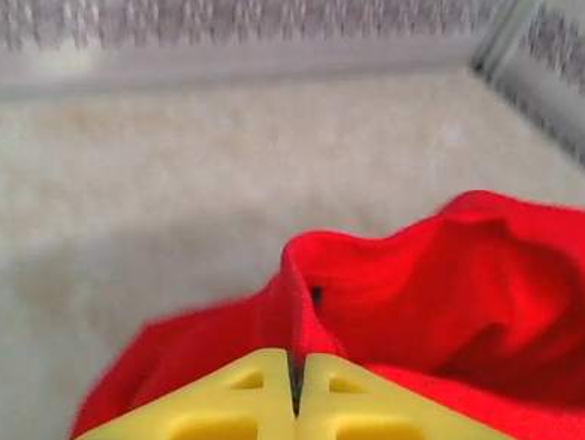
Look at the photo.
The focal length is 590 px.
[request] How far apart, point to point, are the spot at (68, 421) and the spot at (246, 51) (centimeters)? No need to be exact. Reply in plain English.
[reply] A straight line from the spot at (68, 421) to the spot at (246, 51) would be 45 cm long.
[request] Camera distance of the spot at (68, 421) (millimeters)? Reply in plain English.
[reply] The camera is separated from the spot at (68, 421) by 352 mm.
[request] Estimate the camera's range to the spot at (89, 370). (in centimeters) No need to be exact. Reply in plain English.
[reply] The estimated depth of the spot at (89, 370) from the camera is 38 cm.
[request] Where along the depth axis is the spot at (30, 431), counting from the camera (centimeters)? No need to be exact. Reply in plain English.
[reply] Measured from the camera, the spot at (30, 431) is 34 cm away.
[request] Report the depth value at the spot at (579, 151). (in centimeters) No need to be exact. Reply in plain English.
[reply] The depth of the spot at (579, 151) is 81 cm.
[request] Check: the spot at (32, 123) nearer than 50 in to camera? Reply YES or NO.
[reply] YES
